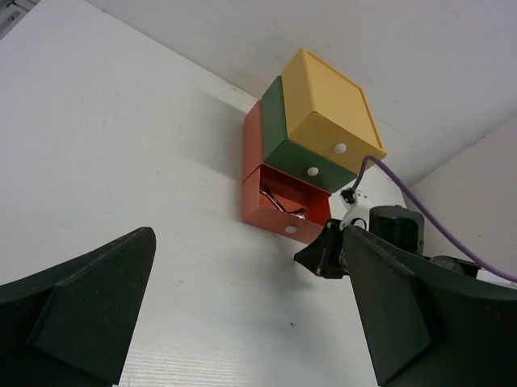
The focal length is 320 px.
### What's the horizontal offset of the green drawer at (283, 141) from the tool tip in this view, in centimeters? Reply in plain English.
The horizontal offset in the image from the tool tip to the green drawer at (283, 141) is 4.5 cm to the right.

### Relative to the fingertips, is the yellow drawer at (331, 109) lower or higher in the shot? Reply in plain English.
In the shot, the yellow drawer at (331, 109) appears higher than the fingertips.

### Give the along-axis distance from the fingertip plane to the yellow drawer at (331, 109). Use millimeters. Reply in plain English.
The forward distance from the fingertips along the gripper's axis to the yellow drawer at (331, 109) is 378 mm.

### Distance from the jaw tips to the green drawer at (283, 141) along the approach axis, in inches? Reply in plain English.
The approach depth from the fingertips to the green drawer at (283, 141) is about 13.6 in.

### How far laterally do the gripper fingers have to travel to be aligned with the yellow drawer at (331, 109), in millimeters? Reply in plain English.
The sideways correction needed to align the end effector with the yellow drawer at (331, 109) is 128 mm to the right.

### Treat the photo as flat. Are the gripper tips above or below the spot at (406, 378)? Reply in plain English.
The gripper tips appear above the spot at (406, 378) in the photo.

